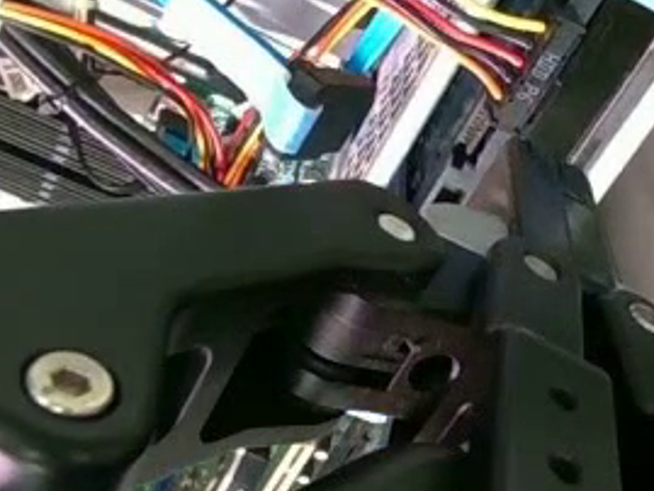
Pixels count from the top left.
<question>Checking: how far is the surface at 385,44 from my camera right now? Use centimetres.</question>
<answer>roughly 26.2 centimetres</answer>
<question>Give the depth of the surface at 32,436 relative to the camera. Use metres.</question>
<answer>roughly 0.069 metres</answer>
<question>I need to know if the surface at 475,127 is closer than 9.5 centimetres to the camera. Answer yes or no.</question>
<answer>no</answer>
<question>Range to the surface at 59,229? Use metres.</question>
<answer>roughly 0.089 metres</answer>
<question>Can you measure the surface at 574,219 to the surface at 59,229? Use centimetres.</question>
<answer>roughly 8.1 centimetres</answer>
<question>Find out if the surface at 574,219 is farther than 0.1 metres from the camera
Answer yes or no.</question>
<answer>yes</answer>
